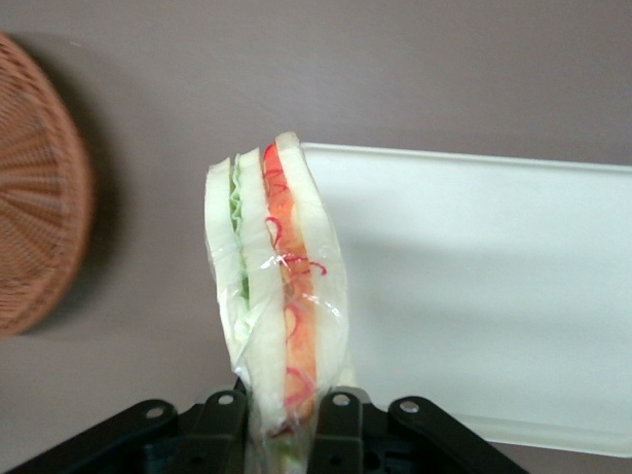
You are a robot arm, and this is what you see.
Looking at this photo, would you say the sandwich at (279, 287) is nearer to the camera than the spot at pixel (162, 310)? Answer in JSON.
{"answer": true}
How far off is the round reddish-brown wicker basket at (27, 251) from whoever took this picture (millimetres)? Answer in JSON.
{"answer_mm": 382}
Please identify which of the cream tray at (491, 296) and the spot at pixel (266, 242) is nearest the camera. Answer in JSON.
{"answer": "spot at pixel (266, 242)"}
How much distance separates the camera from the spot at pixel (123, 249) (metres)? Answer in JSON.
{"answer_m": 0.386}
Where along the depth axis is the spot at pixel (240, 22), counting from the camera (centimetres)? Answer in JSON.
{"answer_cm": 34.3}
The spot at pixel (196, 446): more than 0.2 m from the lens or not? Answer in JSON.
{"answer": false}
